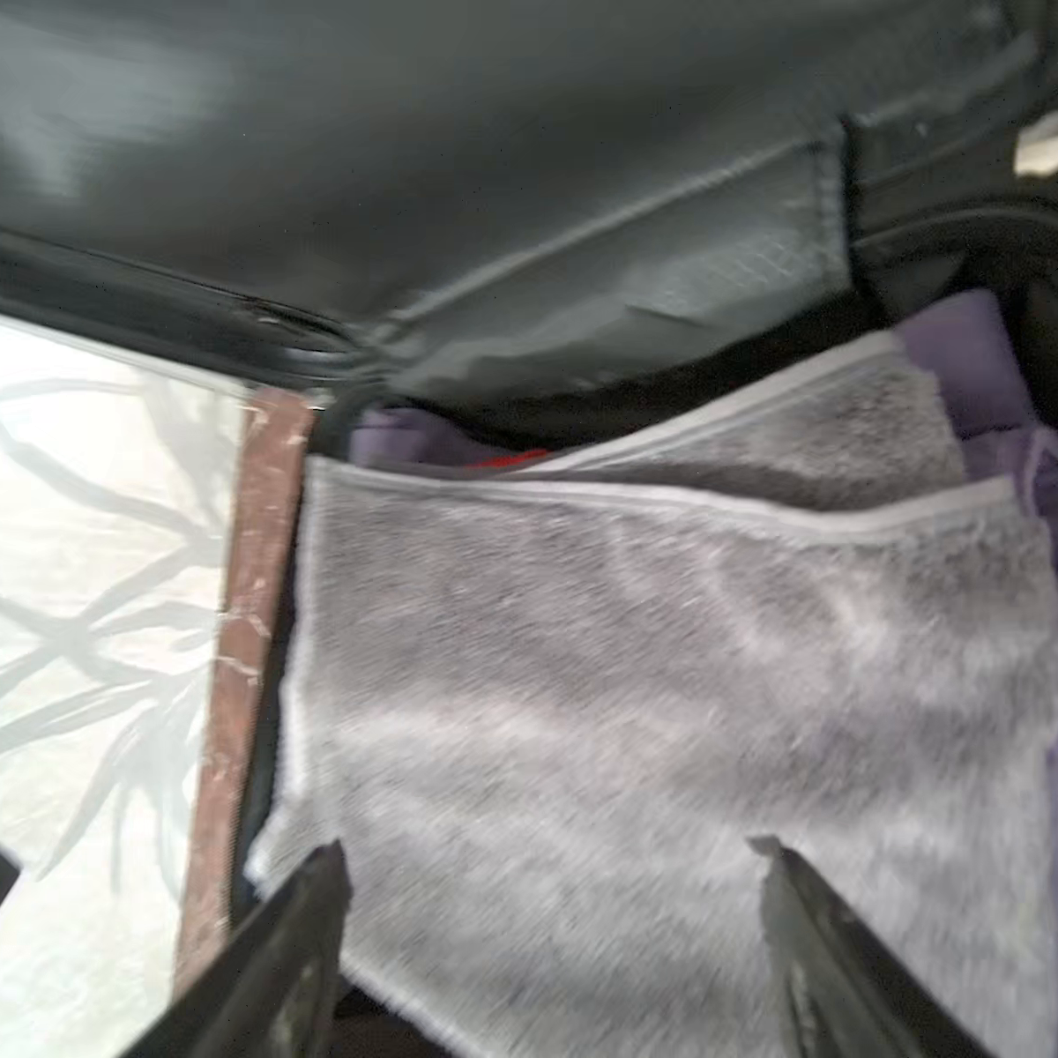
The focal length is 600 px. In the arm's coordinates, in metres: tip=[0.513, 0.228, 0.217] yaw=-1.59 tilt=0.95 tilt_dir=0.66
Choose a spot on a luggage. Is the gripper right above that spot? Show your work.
Luggage: pixel (534, 218)
Going straight down, the gripper lands at: (765, 787)
Gap right in the picture: about -0.058 m
Gap up in the picture: about 0.182 m
Picture right, in the arm's axes = (cos(yaw), sin(yaw)) = (cos(-1.59), sin(-1.59)) = (-0.019, -1.000)
Picture up, in the arm's axes = (-sin(yaw), cos(yaw)) = (1.000, -0.019)
Move = gap right * picture right + gap up * picture up = -0.058 * (-0.019, -1.000) + 0.182 * (1.000, -0.019) = (0.183, 0.055) m
Target = tip + move = (0.513, 0.228) + (0.183, 0.055) = (0.696, 0.283) m
Distance to move = sqrt(0.183^2 + 0.055^2) = 0.191 m
Lined up (within 0.02 m)? 0.191 >= 0.02, so no
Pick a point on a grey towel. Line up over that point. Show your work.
Grey towel: pixel (599, 681)
Going straight down, the gripper lands at: (765, 787)
Gap right in the picture: about -0.051 m
Gap up in the picture: about 0.027 m
Picture right, in the arm's axes = (cos(yaw), sin(yaw)) = (cos(-1.59), sin(-1.59)) = (-0.019, -1.000)
Picture up, in the arm's axes = (-sin(yaw), cos(yaw)) = (1.000, -0.019)
Move = gap right * picture right + gap up * picture up = -0.051 * (-0.019, -1.000) + 0.027 * (1.000, -0.019) = (0.028, 0.050) m
Target = tip + move = (0.513, 0.228) + (0.028, 0.050) = (0.541, 0.278) m
Distance to move = sqrt(0.028^2 + 0.050^2) = 0.057 m
Lined up before the move (within 0.02 m)? 0.057 >= 0.02, so no
